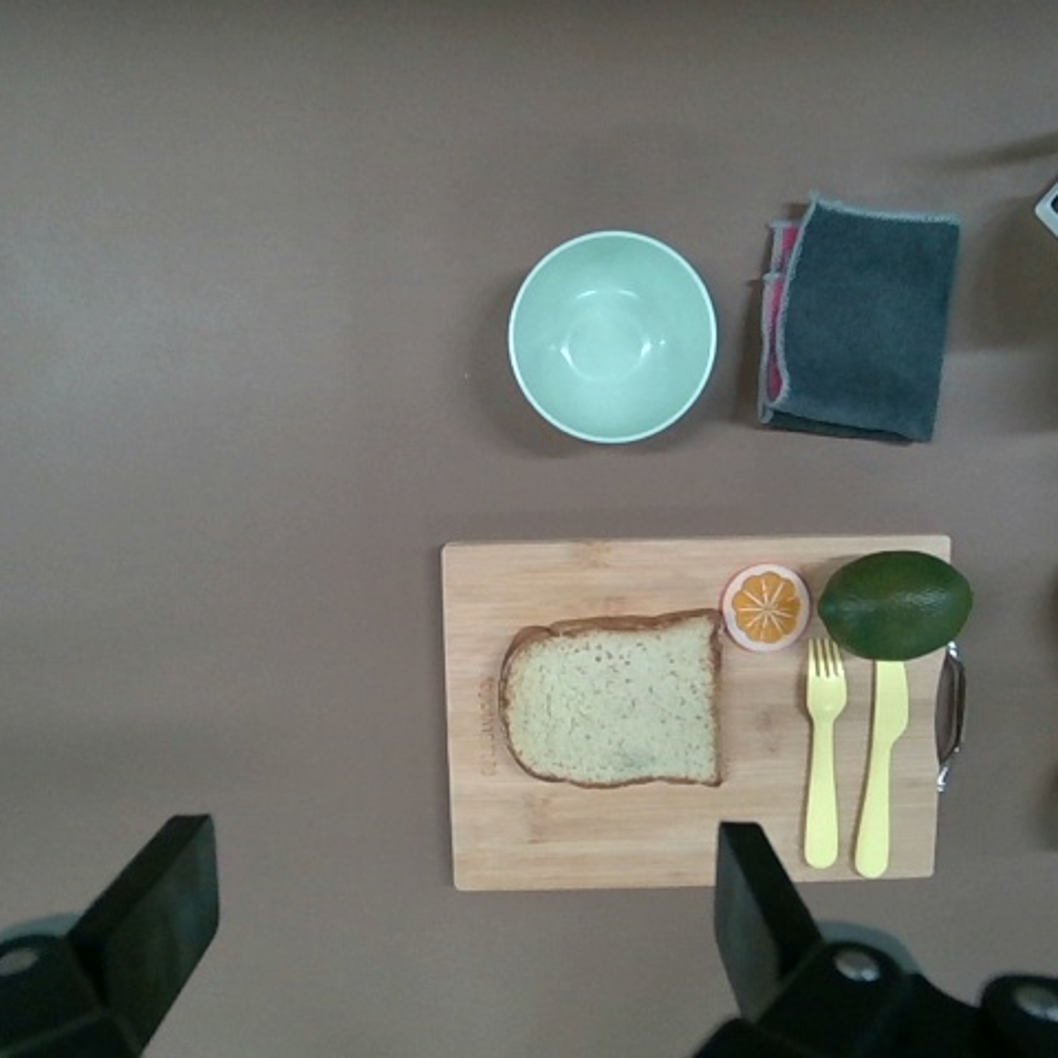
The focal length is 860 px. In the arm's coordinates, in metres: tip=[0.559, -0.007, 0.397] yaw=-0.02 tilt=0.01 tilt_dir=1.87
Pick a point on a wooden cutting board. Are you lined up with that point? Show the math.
Wooden cutting board: pixel (527, 832)
Going straight down, the gripper lands at: (509, 562)
Offset right in the image ≈ 0.010 m
Offset up in the image ≈ -0.185 m
Image right, in the arm's axes = (cos(yaw), sin(yaw)) = (cos(-0.02), sin(-0.02)) = (1.000, -0.020)
Image up, in the arm's axes = (-sin(yaw), cos(yaw)) = (0.020, 1.000)
Move = offset right · image right + offset up · image up = 0.010 · (1.000, -0.020) + (-0.185) · (0.020, 1.000) = (0.006, -0.185) m
Goal = tip + move = (0.559, -0.007) + (0.006, -0.185) = (0.565, -0.192) m
Distance to move = √(0.006² + (-0.185)²) = 0.185 m
Lined up (within 0.02 m)? 0.185 ≥ 0.02, so no
